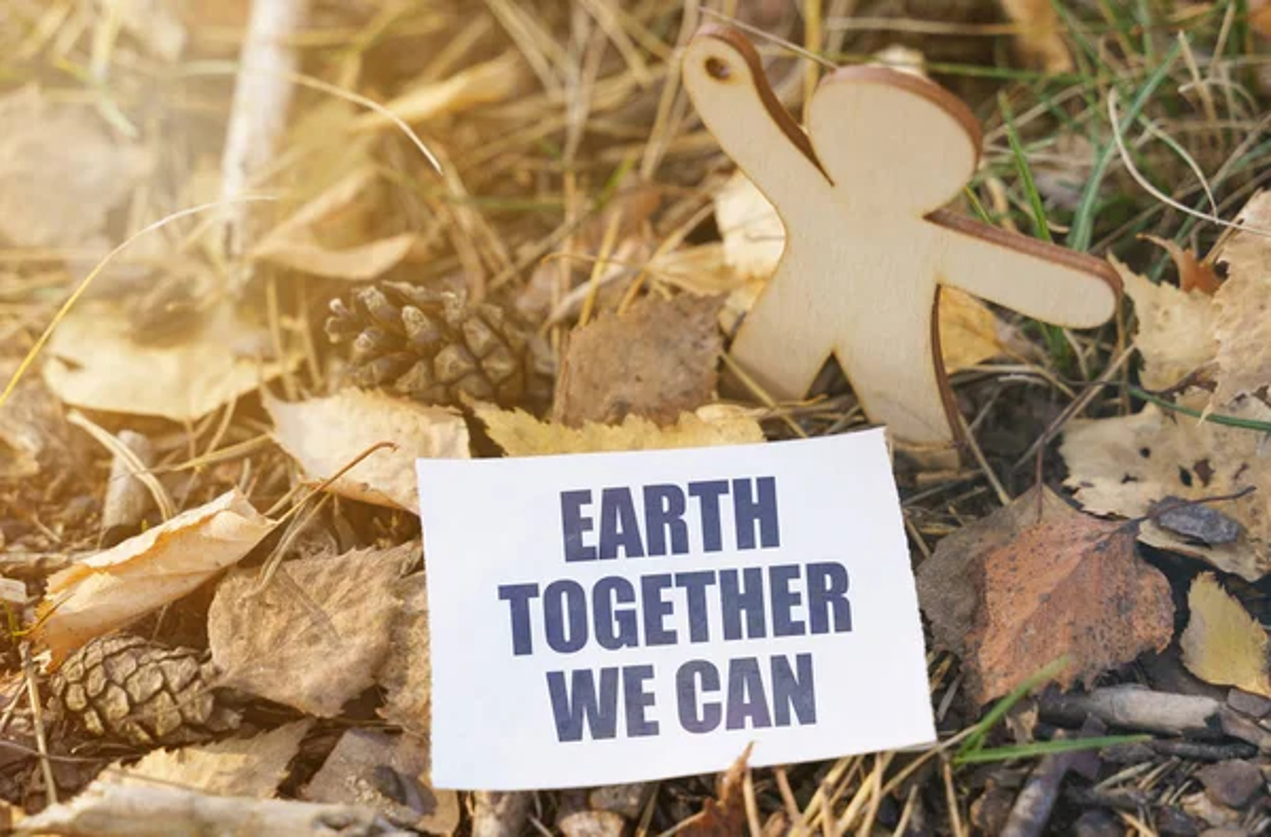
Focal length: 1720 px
Query: The pine cone @ [433, 344] from the brown leaf @ [621, 435], distance?
1) 4.6 cm
2) 2.9 cm
Result: 1
Query: What's larger, the pine cone @ [433, 344] or the white paper card?
1) the pine cone
2) the white paper card
Result: 2
Query: What size is the wooden human figure along its longest edge?
1) 14.9 cm
2) 9.0 cm
Result: 2
Query: Tell me the distance from the viewpoint to the wooden human figure.
1) 32.7 cm
2) 70.1 cm
Result: 1
